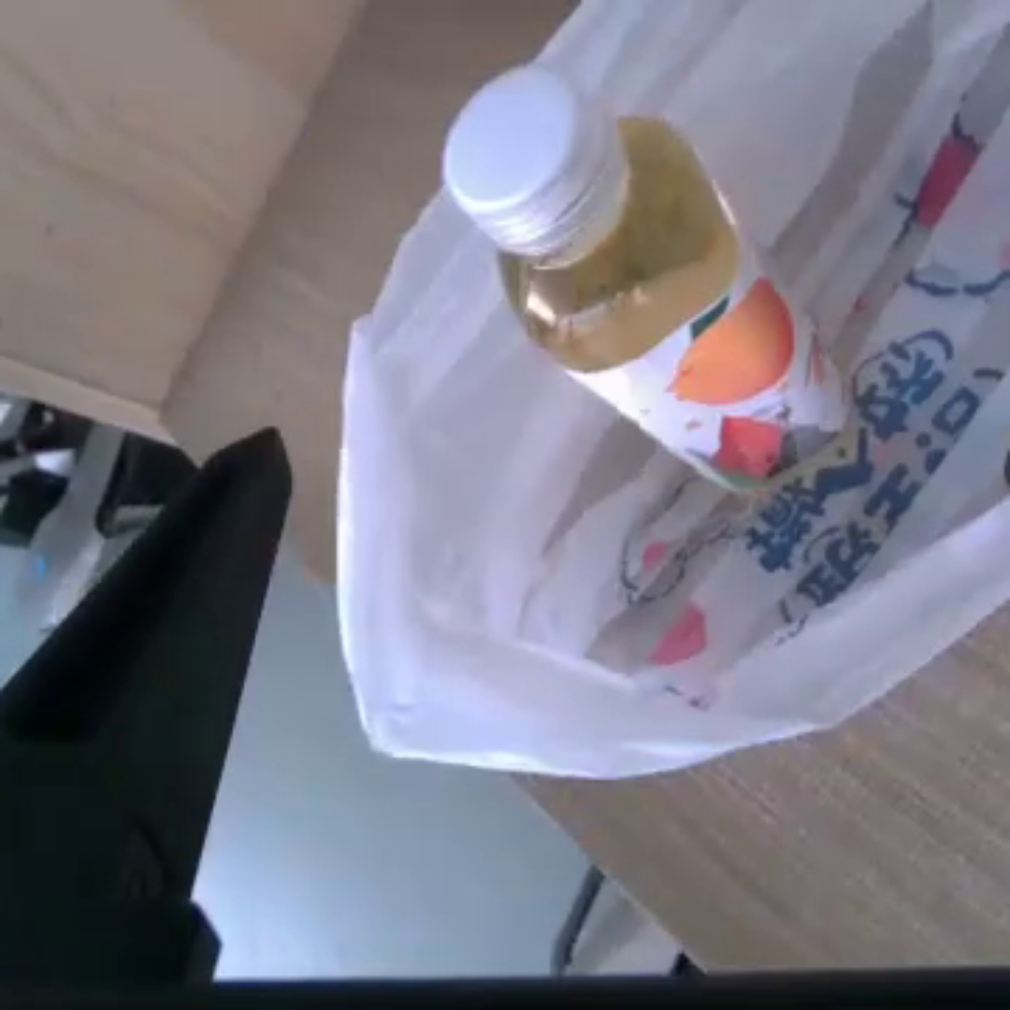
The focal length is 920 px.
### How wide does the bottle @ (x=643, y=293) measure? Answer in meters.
About 0.06 m across.

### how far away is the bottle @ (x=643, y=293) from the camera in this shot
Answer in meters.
Its depth is about 0.23 m.

